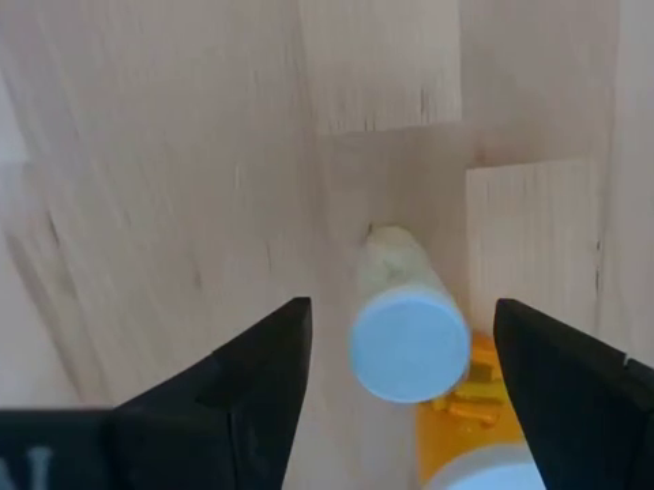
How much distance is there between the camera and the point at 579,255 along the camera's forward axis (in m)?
0.143

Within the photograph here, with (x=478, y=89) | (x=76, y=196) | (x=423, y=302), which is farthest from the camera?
(x=76, y=196)

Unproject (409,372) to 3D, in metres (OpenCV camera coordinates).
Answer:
(0.018, 0.027, 0.092)

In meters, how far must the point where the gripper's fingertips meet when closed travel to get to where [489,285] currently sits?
0.056

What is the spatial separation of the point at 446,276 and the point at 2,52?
0.516ft

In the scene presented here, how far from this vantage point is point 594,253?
0.143 m

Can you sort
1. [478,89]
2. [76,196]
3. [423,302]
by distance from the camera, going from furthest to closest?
[76,196] > [478,89] > [423,302]

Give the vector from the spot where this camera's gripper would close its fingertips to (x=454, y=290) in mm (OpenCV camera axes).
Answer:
(25, -1, 43)

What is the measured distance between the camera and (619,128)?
13.0 cm

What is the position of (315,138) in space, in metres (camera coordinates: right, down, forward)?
(-0.003, -0.034, 0.140)

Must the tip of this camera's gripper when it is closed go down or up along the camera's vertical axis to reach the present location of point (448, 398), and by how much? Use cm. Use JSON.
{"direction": "down", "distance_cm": 3.1}

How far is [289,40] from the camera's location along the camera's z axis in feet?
0.431

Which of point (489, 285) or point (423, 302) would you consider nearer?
point (423, 302)

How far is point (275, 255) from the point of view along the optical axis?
15.3 cm

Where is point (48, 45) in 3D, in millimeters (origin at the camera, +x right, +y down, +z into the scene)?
(-84, -61, 139)

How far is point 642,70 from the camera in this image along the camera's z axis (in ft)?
0.407

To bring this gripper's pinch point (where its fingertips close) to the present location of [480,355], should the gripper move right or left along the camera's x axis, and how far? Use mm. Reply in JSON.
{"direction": "right", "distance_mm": 32}

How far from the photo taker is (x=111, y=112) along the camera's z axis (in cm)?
14.3

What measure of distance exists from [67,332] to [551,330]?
0.165 metres

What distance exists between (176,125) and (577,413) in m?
0.132

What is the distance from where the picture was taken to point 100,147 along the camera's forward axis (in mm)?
147

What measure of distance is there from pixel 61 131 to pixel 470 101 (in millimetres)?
130

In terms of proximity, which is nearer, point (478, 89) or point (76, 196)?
point (478, 89)

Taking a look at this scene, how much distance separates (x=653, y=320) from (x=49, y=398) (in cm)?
23.0

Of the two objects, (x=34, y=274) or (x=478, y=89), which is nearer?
(x=478, y=89)

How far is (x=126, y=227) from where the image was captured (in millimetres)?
155

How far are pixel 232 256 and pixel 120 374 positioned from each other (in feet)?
0.221
